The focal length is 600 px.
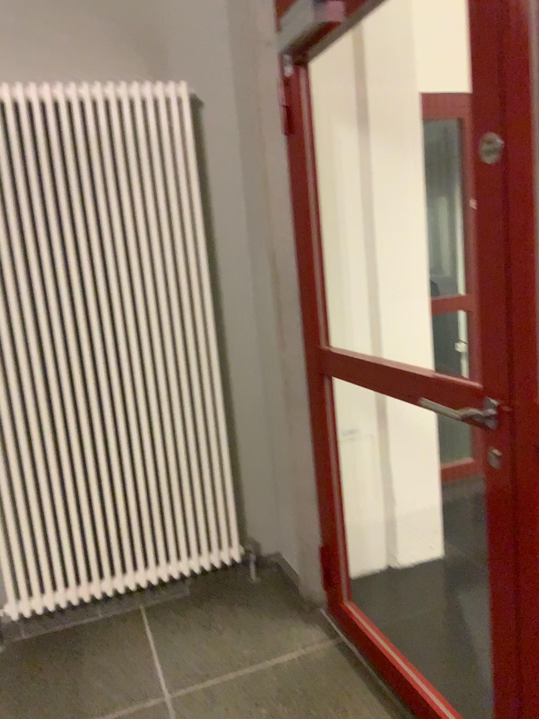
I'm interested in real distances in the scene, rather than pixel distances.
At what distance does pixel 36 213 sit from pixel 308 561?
176 centimetres

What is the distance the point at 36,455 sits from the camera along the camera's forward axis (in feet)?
7.55

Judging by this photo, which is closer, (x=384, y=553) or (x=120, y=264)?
(x=120, y=264)

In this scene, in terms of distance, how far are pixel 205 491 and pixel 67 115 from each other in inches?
62.2

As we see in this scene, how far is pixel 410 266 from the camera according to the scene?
2514mm

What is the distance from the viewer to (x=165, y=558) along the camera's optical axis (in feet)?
8.38

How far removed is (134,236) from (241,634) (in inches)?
63.2

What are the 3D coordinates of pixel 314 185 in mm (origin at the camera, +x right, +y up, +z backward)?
(162, 585, -2096)

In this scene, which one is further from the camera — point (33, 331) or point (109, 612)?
point (109, 612)

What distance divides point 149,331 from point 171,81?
1003 mm

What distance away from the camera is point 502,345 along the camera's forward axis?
1.23 m

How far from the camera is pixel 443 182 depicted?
2793 millimetres

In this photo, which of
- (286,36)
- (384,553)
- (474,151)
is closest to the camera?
(474,151)

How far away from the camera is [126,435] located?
7.93ft

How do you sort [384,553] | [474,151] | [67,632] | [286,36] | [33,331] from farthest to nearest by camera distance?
1. [384,553]
2. [67,632]
3. [33,331]
4. [286,36]
5. [474,151]

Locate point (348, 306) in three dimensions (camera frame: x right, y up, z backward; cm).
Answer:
(33, 19, -248)

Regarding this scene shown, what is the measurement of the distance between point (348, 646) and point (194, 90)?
2.24 meters

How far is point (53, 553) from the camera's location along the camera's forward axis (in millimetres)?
2387

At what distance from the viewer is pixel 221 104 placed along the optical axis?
246 centimetres

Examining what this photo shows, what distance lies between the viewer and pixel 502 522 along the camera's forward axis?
1312 millimetres

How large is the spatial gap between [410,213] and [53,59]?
1514 mm

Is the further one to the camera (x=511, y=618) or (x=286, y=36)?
(x=286, y=36)

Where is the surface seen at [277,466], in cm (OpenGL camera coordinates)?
(4, -51, -265)
